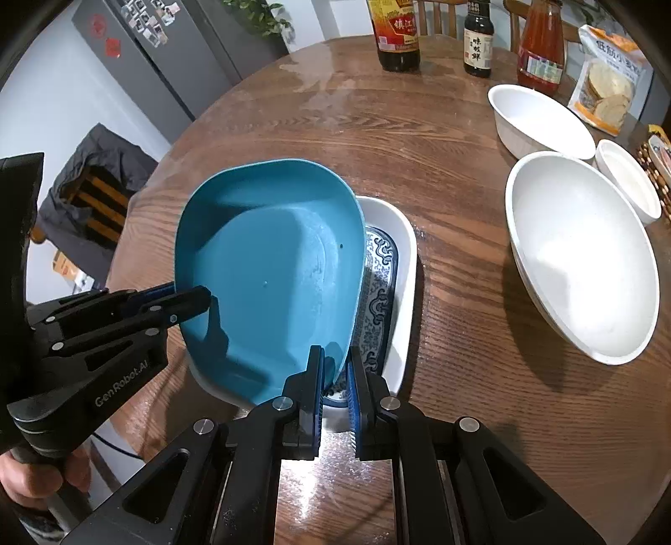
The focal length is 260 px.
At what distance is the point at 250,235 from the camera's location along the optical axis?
15.4 cm

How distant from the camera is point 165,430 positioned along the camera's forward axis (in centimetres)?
16.9

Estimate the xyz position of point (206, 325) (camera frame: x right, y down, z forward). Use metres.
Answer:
(-0.082, 0.025, 0.153)

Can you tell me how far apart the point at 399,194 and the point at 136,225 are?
350 mm

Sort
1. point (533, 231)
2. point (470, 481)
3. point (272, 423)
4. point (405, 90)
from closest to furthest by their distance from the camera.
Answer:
1. point (470, 481)
2. point (272, 423)
3. point (533, 231)
4. point (405, 90)

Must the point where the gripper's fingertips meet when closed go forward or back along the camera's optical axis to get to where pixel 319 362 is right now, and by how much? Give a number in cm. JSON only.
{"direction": "back", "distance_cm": 2.3}

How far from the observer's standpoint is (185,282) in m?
0.154

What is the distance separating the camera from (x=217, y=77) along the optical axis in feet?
2.594

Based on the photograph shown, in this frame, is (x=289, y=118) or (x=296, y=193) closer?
(x=296, y=193)

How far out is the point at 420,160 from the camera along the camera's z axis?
0.203 meters

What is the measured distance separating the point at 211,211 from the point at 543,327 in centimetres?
23.8

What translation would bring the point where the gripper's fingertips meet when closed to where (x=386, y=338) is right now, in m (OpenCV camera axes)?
(0.031, -0.006, 0.021)

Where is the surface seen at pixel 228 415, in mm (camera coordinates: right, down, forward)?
(-77, 95, 163)

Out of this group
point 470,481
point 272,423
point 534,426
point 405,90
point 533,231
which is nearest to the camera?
point 470,481

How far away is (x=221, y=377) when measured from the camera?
0.143m

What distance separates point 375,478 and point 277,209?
0.178 metres

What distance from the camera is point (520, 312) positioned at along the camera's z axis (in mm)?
141

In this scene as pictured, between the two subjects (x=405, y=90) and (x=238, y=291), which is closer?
(x=238, y=291)

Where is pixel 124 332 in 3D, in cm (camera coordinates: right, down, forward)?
(-9.8, 2.1, 9.1)

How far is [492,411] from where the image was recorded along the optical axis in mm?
125

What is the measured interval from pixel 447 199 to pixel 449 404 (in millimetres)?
151

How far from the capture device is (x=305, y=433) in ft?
0.228

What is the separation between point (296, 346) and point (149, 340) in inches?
3.06

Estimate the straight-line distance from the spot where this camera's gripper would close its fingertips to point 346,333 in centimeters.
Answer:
1.7

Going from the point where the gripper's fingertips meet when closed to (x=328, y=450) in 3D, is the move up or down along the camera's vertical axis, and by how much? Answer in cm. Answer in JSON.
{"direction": "down", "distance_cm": 6.7}

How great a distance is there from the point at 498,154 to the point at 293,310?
0.234m

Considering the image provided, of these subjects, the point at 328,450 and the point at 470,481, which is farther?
the point at 328,450
